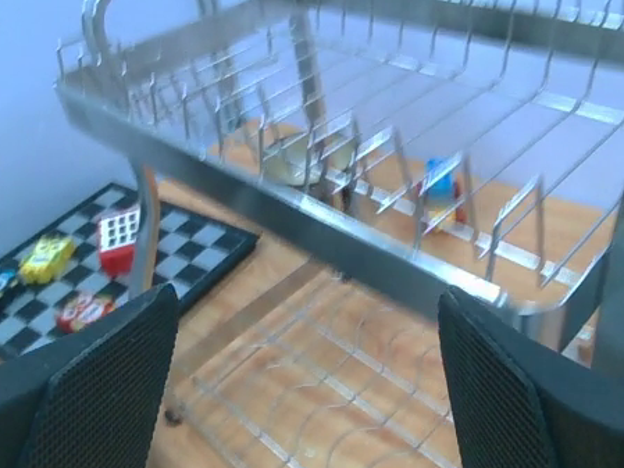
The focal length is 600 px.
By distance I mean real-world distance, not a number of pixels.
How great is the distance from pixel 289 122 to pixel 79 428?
1015mm

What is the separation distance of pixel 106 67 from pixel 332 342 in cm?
38.4

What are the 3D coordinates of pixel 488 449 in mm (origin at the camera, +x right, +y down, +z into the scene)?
(30, 37, 102)

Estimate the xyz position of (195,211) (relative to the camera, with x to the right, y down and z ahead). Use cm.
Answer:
(-17.4, -3.4, 90.4)

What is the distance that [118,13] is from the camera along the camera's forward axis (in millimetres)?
915

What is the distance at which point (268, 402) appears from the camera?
622mm

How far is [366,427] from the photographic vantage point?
0.58 metres

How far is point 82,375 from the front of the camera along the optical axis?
95 millimetres

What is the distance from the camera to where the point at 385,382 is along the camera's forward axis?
0.62m

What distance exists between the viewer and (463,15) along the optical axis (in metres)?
0.43

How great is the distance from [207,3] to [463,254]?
2.040 ft

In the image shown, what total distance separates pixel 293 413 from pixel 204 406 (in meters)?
0.10

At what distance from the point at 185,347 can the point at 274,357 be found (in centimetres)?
10.8

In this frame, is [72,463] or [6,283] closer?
[72,463]

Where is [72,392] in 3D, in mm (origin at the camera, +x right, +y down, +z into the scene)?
(-36, 24, 91)

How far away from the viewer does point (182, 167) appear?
31.6 centimetres

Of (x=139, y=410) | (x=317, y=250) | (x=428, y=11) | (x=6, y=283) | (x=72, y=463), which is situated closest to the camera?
(x=72, y=463)

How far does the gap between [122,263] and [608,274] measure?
2.210 ft

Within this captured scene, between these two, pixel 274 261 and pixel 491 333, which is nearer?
pixel 491 333

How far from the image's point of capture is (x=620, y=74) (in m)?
0.68

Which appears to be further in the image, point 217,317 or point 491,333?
point 217,317

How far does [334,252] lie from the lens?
0.25 metres

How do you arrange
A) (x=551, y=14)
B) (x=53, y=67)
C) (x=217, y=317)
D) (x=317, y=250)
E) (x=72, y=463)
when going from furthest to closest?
(x=53, y=67)
(x=217, y=317)
(x=551, y=14)
(x=317, y=250)
(x=72, y=463)
